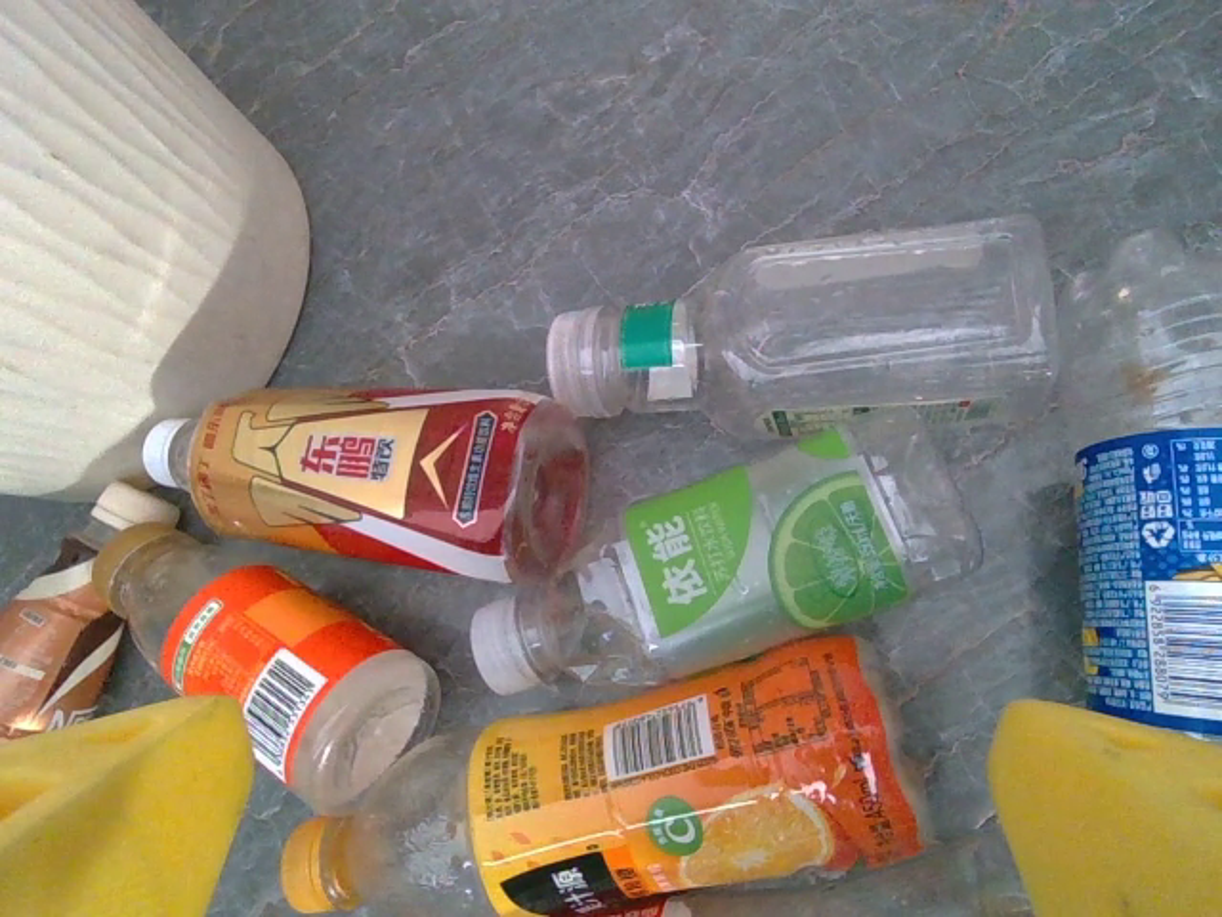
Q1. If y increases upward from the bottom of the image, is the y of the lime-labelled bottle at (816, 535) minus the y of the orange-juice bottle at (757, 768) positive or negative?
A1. positive

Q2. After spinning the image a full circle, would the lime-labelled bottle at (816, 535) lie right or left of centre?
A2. right

